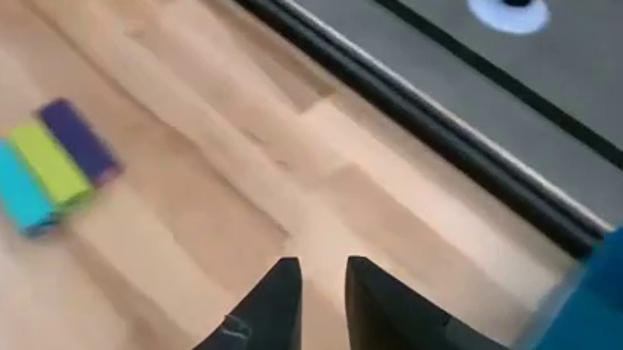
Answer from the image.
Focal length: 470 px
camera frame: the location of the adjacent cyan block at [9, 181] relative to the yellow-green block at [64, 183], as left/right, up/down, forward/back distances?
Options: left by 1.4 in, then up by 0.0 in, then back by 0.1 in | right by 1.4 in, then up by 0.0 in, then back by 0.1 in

left by 1.4 in, then up by 0.0 in, then back by 0.1 in

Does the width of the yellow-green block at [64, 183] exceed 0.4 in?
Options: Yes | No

Yes

